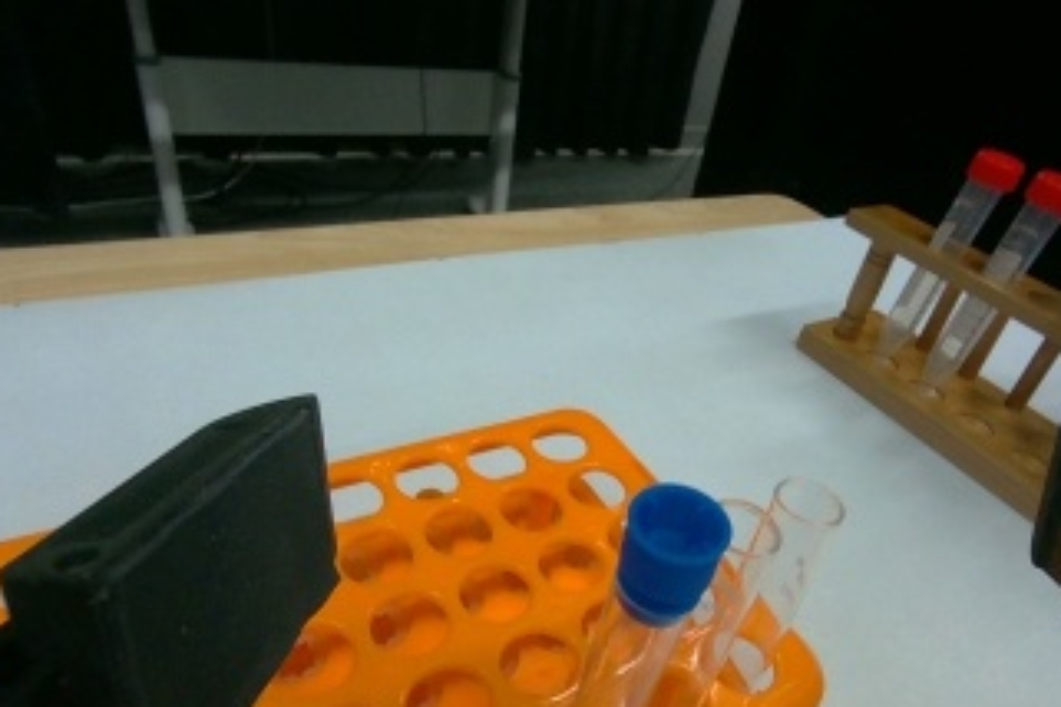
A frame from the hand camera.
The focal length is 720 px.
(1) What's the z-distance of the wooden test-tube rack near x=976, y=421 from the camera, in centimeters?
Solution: 36.0 cm
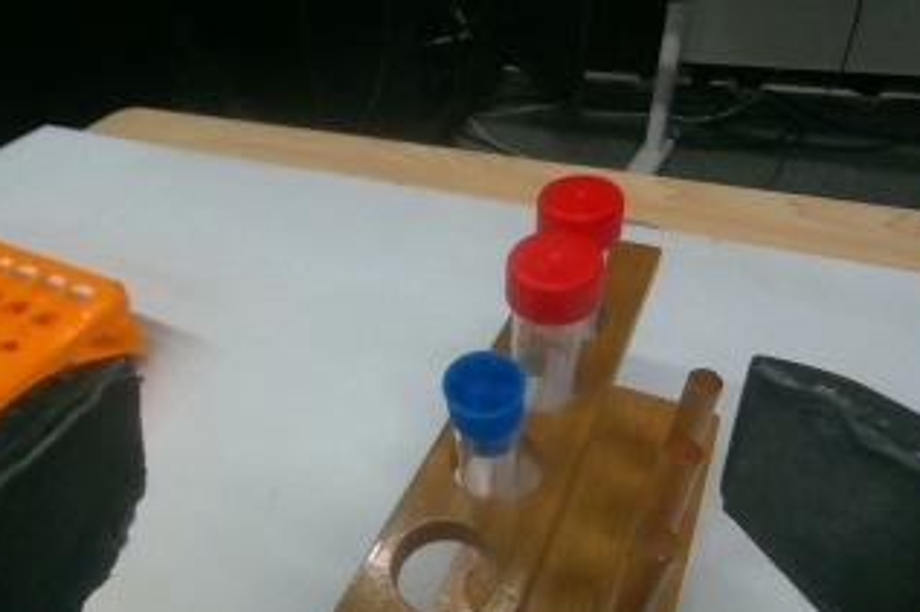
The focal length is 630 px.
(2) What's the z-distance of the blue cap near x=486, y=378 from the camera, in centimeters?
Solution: 12.6 cm
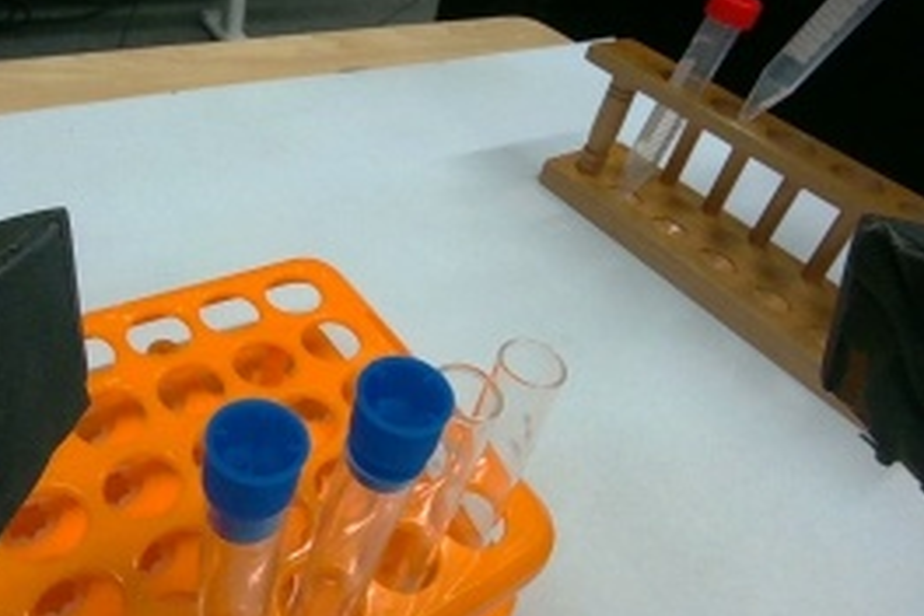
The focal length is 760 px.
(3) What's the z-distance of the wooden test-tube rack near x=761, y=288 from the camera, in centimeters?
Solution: 36.3 cm
